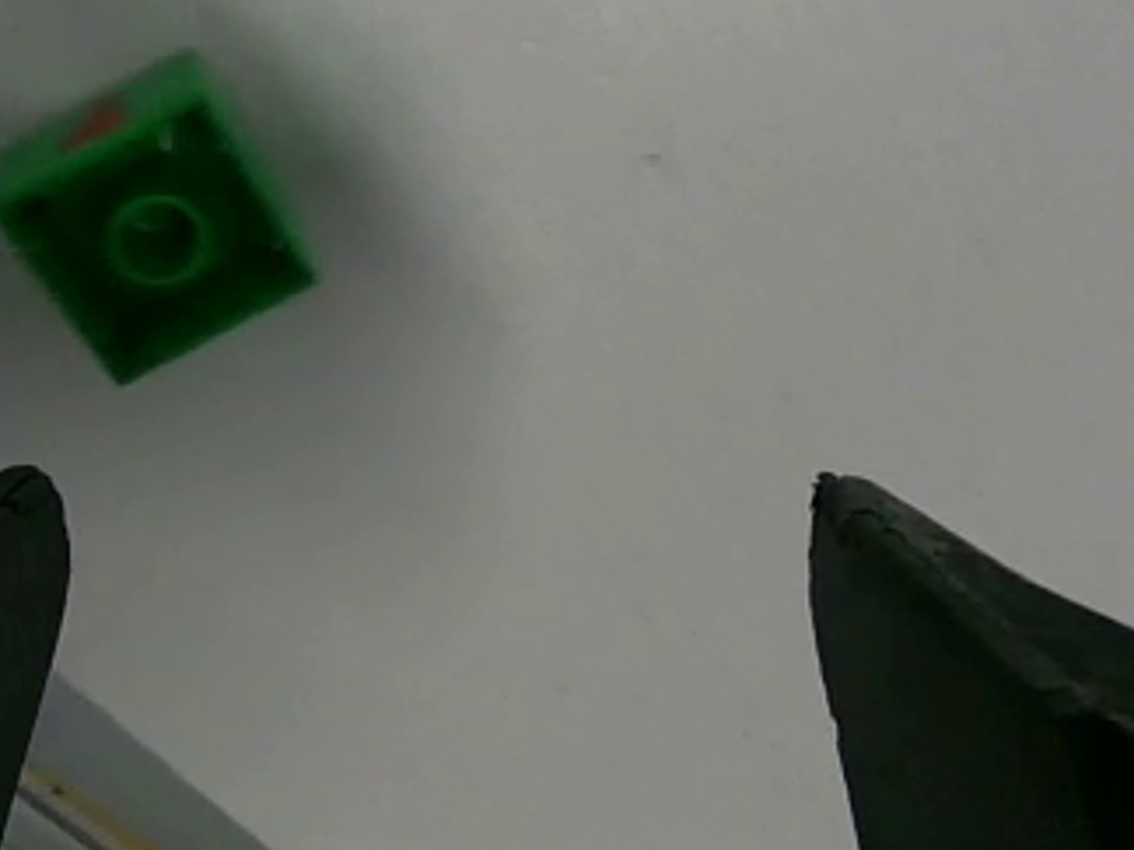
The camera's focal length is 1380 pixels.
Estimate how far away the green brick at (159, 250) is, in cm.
18.7
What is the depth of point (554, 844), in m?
0.290
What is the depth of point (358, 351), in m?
0.222
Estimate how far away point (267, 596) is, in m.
0.241
